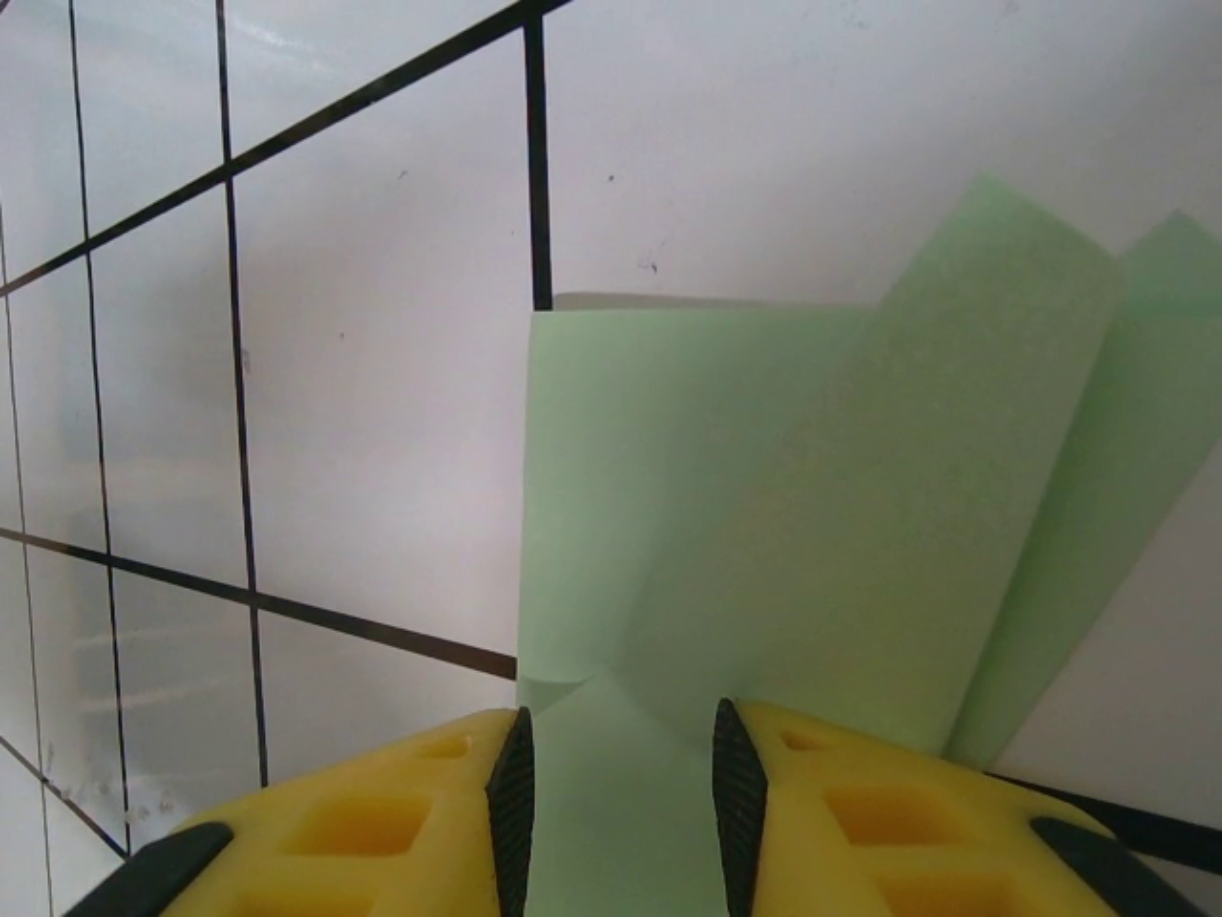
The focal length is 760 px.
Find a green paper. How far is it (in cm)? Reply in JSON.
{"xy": [1148, 425], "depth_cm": 6.6}
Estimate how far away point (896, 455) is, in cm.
8.0
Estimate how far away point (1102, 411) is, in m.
0.068
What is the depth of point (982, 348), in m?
0.074
